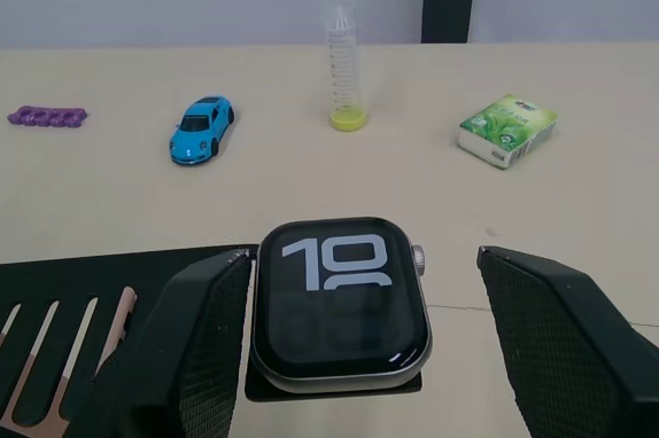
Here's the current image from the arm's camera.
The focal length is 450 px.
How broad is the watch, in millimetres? 36 mm
